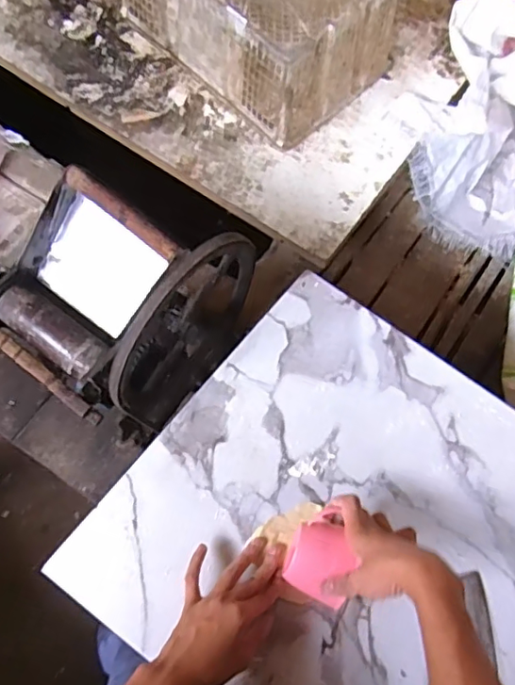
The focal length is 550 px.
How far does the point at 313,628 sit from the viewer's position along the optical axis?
557mm

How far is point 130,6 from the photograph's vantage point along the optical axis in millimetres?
1250

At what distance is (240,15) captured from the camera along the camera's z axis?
1.049 m

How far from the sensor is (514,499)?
2.091ft

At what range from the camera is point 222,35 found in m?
1.101

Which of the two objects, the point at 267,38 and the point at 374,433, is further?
the point at 267,38

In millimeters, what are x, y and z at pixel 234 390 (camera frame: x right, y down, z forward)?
(-28, 64, 687)

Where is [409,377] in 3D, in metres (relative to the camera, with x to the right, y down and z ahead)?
(0.195, 0.048, 0.701)

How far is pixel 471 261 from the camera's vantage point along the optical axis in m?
1.266

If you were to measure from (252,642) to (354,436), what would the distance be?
266mm

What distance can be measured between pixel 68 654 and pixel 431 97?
1484mm

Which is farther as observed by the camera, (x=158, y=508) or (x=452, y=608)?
(x=158, y=508)

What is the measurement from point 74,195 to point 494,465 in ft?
2.026

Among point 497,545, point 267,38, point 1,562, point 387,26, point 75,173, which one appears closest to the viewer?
point 497,545

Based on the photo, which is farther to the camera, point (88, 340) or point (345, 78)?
point (345, 78)

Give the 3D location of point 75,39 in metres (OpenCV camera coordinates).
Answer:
(-0.364, -0.598, 1.256)

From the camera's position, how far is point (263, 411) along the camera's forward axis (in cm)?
67.7

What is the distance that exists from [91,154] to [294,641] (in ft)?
3.104

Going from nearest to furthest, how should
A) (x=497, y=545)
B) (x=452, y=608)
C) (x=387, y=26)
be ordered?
(x=452, y=608) → (x=497, y=545) → (x=387, y=26)

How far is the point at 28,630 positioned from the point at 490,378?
1223mm

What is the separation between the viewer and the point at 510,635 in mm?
560

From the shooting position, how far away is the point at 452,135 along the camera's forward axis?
117.4 centimetres

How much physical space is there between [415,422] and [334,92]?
0.764 metres
